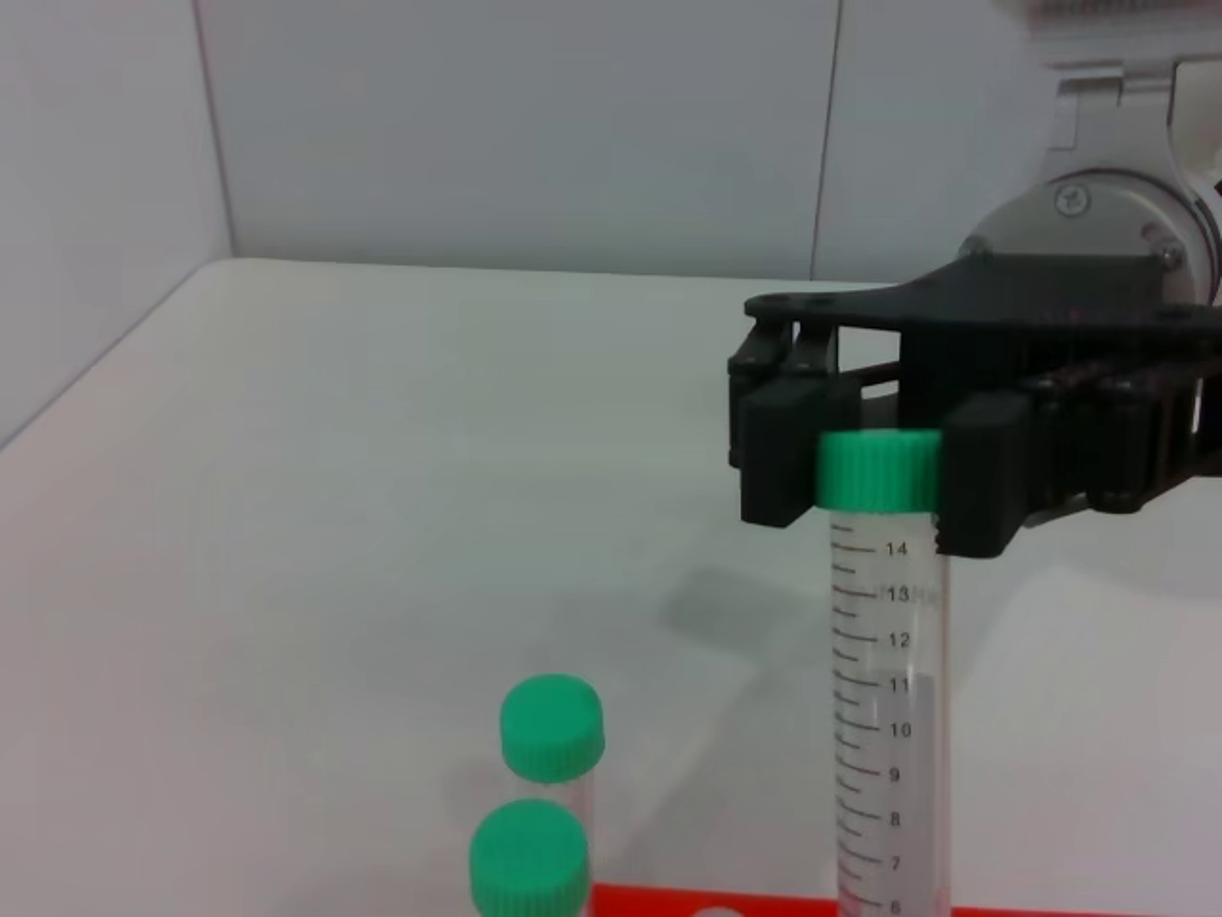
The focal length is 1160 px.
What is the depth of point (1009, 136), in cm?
69.1
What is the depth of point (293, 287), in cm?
70.8
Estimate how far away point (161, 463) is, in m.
0.532
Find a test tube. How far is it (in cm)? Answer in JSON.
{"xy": [527, 860], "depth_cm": 19.9}
